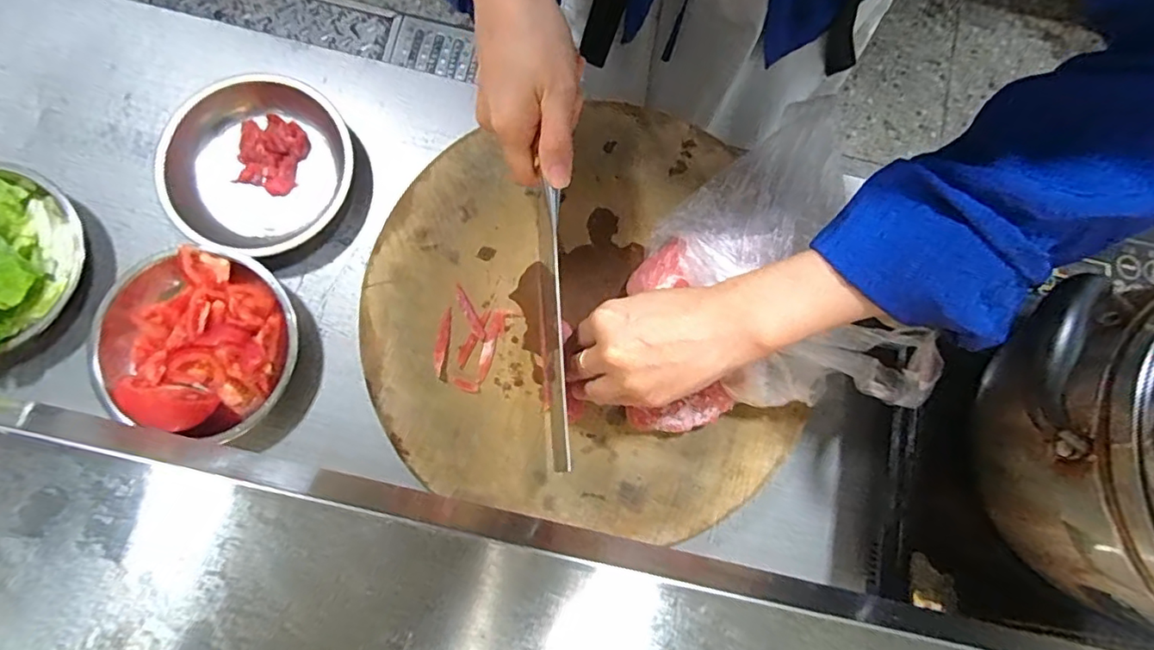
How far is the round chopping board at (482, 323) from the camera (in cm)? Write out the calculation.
Edges: (373, 408), (808, 408)
Actual span ≈ 33.7 cm
Span in pixels = 808 − 373 = 435 px
Focal length ≈ 560 px
Distance = focal length × actual span ÷ span in pixels = 560 × 33.7 ÷ 435 = 43.4 cm
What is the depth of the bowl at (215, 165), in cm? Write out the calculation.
Edges: (153, 163), (355, 163)
Actual span ≈ 16.7 cm
Span in pixels = 355 − 153 = 202 px
Distance = focal length × actual span ÷ span in pixels = 560 × 16.7 ÷ 202 = 46.3 cm
